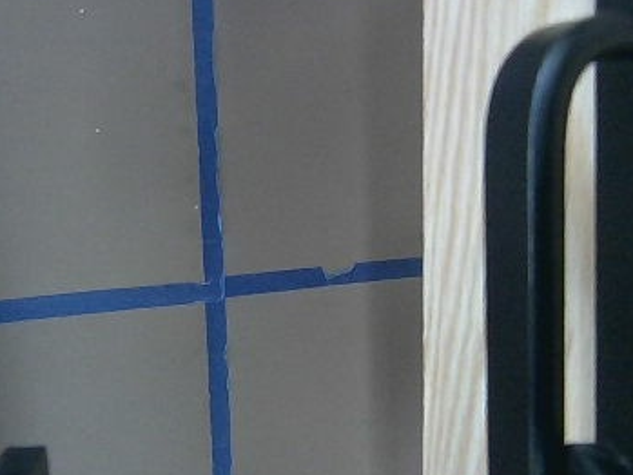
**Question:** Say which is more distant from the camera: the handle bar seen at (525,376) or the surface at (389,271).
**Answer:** the surface at (389,271)

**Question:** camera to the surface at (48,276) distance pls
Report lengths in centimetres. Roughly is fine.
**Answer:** 35 cm

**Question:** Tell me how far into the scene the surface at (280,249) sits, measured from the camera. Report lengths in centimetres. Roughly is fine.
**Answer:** 39 cm

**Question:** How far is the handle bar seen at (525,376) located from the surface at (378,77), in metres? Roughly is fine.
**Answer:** 0.28 m

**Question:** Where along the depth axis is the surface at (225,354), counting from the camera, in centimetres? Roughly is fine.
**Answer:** 39 cm

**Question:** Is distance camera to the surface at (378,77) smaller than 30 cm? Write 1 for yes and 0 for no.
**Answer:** 0

